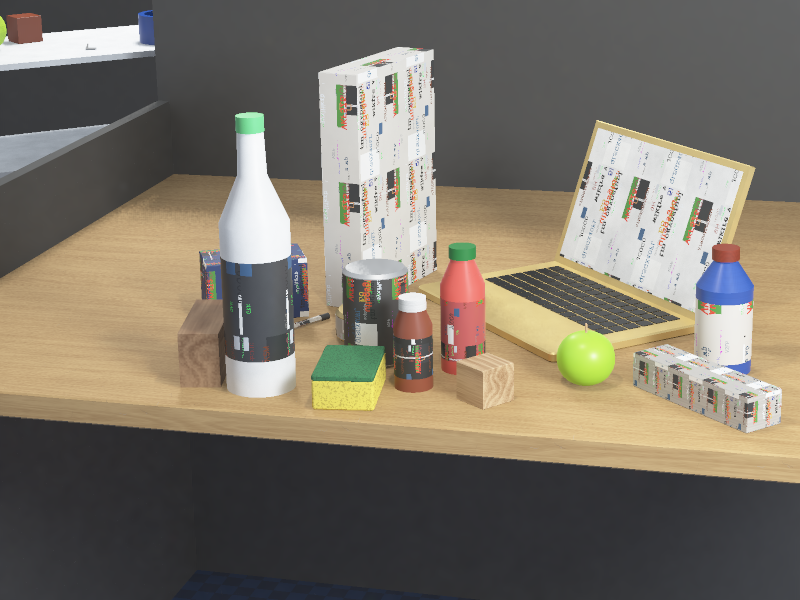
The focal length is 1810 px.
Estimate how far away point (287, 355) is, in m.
1.952
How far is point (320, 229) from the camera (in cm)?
261.0
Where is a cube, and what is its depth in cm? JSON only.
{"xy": [485, 380], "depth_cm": 189.2}
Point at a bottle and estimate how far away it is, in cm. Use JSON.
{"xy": [256, 274], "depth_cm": 190.8}
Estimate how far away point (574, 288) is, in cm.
226.4
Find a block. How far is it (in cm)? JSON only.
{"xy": [202, 346], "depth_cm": 196.8}
